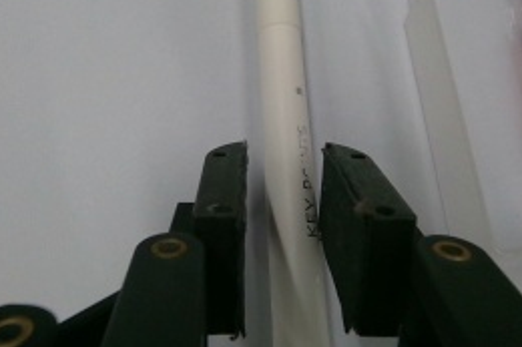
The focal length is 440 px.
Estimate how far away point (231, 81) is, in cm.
12.8
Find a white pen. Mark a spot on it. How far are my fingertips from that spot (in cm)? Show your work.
Where the fingertips would meet: pixel (274, 171), depth ≈ 11.2 cm
White pen: pixel (298, 287), depth ≈ 10.1 cm
Ahead = object depth − fingertip depth = 10.1 − 11.2 = -1.1 cm
Right of the fingertips ≈ 0.5 cm
Down from the fingertips ≈ 2.6 cm
Distance = √(ahead² + right² + down²) = √((-1.1)² + 0.5² + 2.6²) = 2.9 cm
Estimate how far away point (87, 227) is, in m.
0.114
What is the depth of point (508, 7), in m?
0.137
